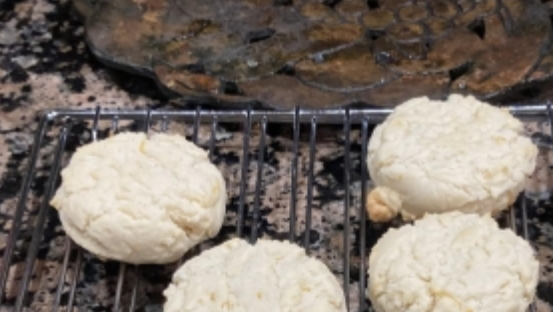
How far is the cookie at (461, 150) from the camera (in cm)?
43.3
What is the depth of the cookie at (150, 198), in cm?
41.8
